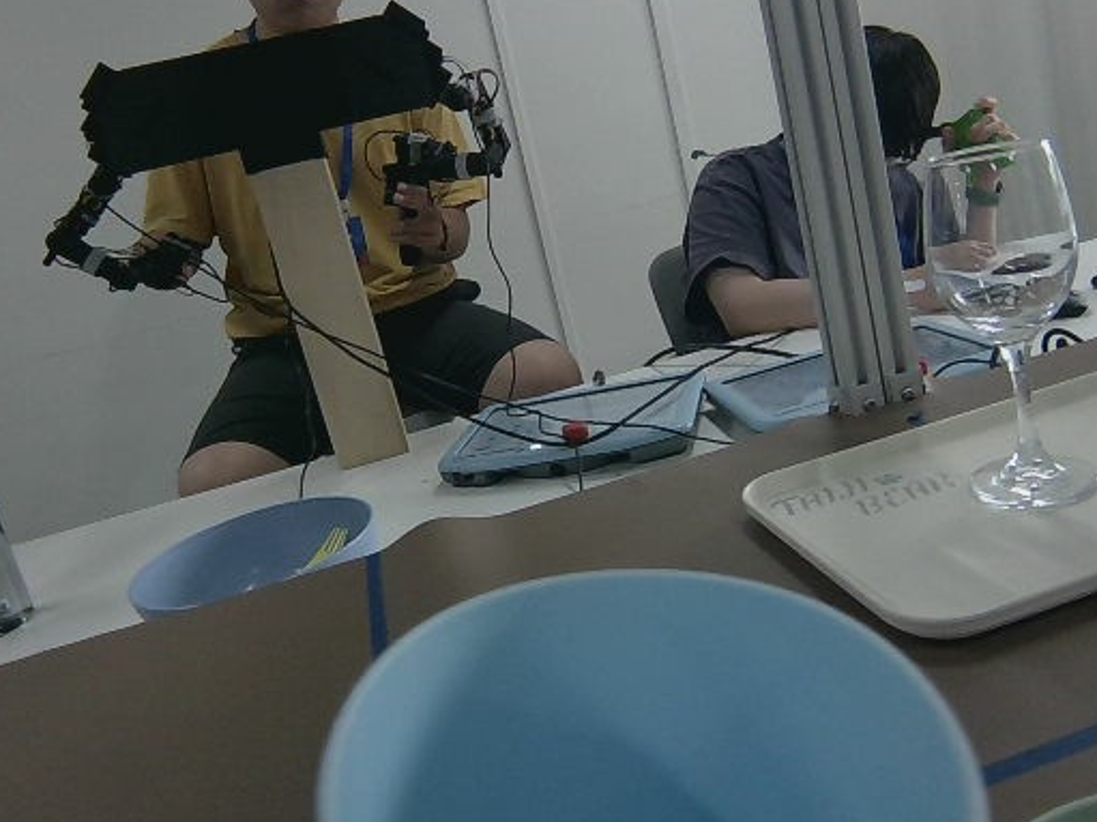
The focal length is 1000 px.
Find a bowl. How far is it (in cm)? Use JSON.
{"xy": [284, 541], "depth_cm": 89.7}
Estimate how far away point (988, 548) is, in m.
0.49
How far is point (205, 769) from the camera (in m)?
0.52
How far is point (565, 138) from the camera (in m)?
2.57
